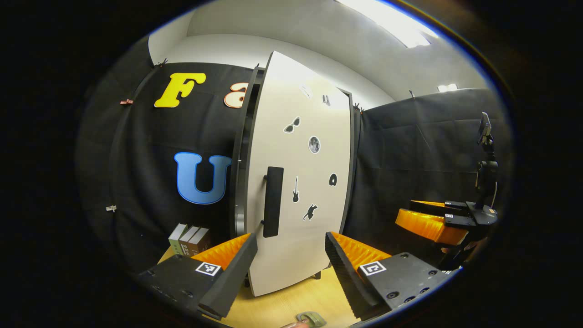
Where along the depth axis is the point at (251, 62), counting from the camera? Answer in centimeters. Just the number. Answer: 85.8
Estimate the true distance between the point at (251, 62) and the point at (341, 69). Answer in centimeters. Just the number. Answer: 126.6
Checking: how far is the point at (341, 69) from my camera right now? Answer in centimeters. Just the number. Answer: 144.4
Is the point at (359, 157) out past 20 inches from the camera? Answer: yes
